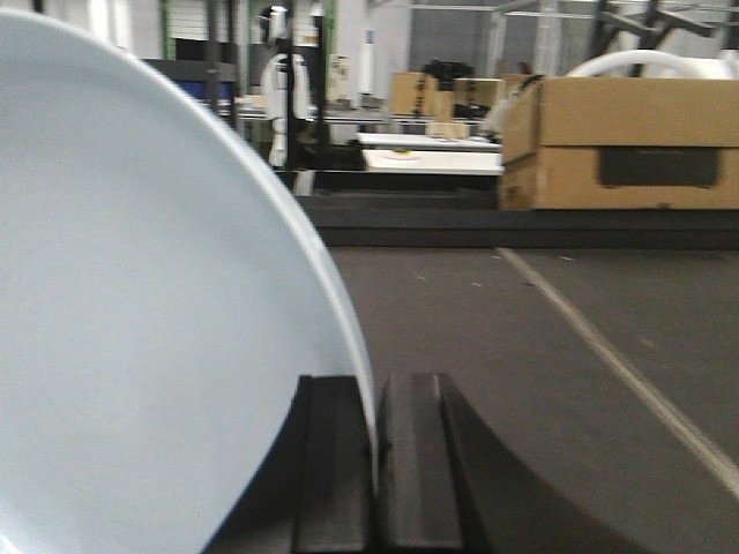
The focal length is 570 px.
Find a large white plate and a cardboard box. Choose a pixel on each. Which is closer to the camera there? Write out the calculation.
Large white plate: at (173, 293), depth ~ 14.5 cm
Cardboard box: at (594, 143), depth ~ 113.0 cm
Compare the depths: 14.5 < 113.0
Closer: large white plate
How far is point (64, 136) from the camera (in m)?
0.143
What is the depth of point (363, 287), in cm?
98.9
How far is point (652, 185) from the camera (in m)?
1.171
